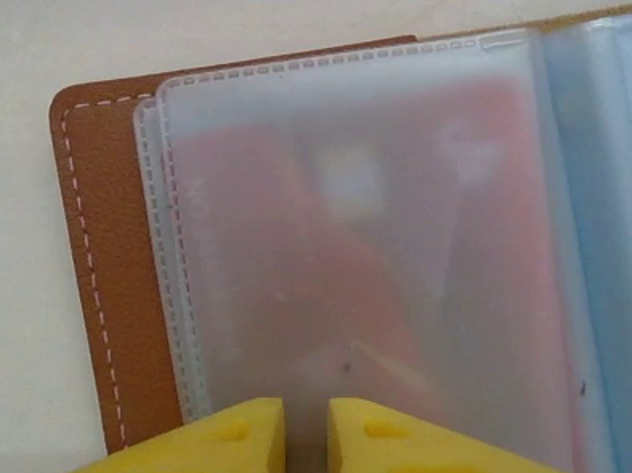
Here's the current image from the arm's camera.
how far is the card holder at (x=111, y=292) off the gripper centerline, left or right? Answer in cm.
left by 3.0 cm

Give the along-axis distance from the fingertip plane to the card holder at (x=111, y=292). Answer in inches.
about 0.5 in

